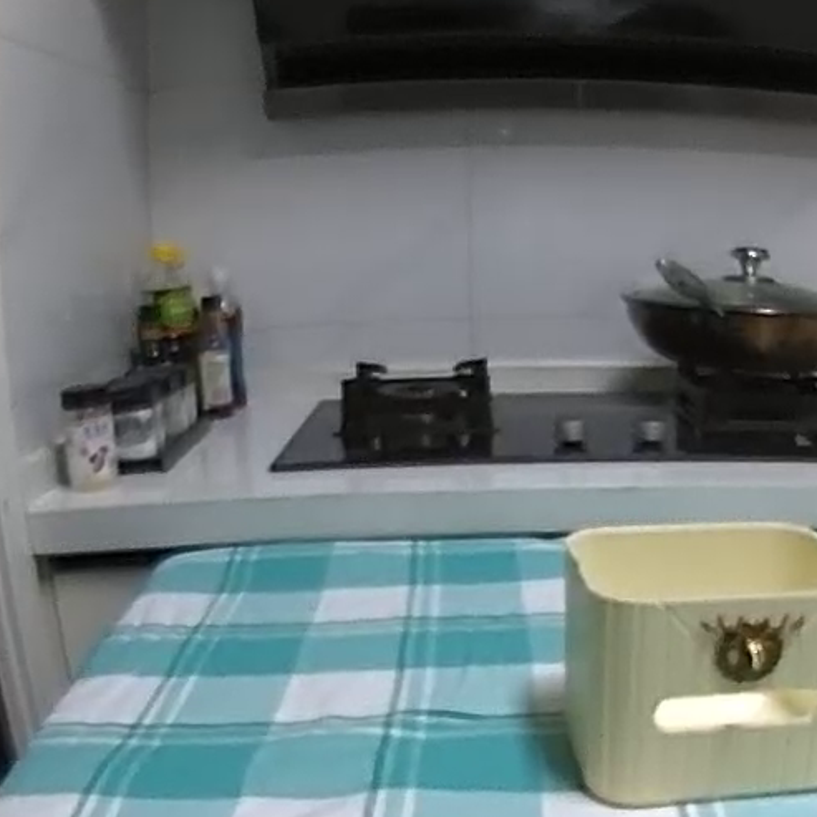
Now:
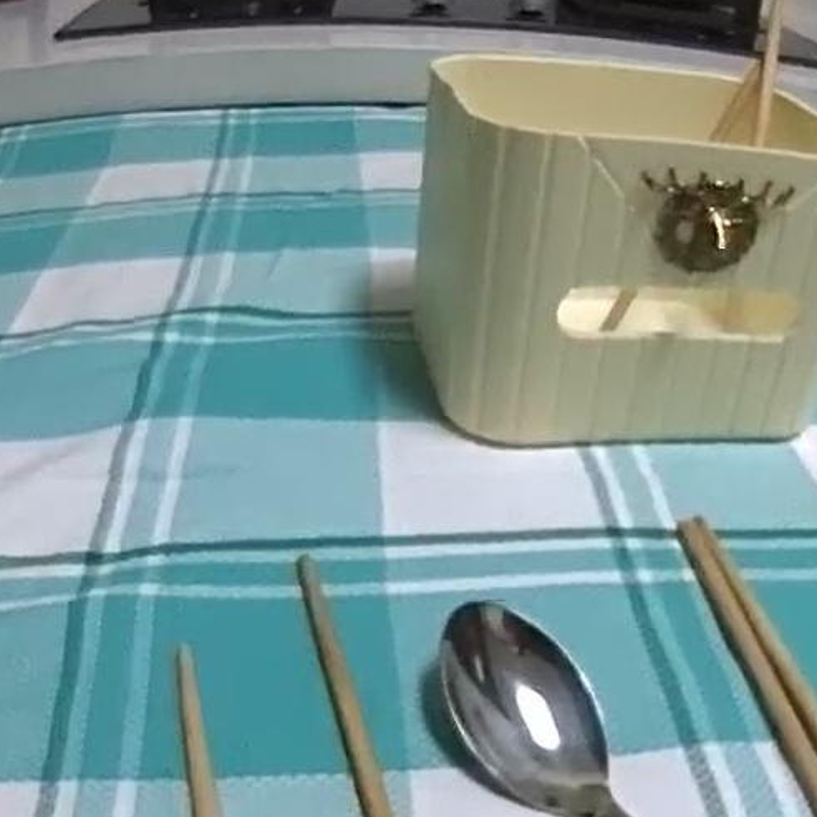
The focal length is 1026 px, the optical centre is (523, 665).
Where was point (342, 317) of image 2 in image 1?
[515, 717]
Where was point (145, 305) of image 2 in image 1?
[373, 707]
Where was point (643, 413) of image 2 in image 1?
[720, 779]
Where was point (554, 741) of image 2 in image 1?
out of view
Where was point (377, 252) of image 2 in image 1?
[537, 667]
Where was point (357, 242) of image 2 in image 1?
[523, 659]
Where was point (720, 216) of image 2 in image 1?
[754, 644]
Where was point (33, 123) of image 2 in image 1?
[261, 544]
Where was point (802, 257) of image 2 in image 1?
out of view
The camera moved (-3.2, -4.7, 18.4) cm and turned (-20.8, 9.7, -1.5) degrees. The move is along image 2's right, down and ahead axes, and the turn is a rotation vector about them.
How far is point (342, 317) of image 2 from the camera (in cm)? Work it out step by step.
In image 1: (515, 717)
Lens distortion: too large to triangulate
Estimated depth ≈ 45.2 cm
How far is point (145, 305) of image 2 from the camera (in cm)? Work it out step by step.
In image 1: (373, 707)
Lens distortion: too large to triangulate
Estimated depth ≈ 44.5 cm
